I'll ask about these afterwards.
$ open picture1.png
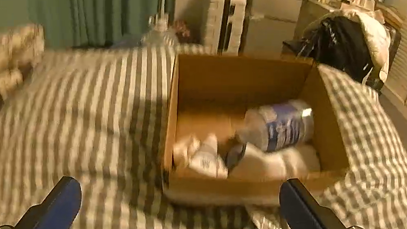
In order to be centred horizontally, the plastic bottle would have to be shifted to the left.
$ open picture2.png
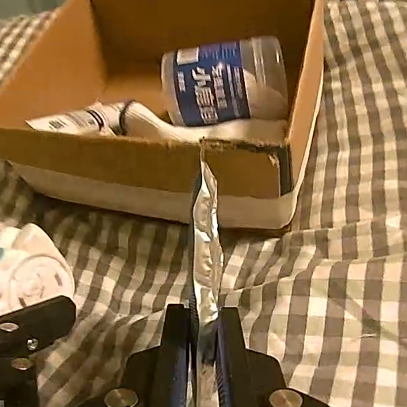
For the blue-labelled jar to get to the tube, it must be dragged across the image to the left.
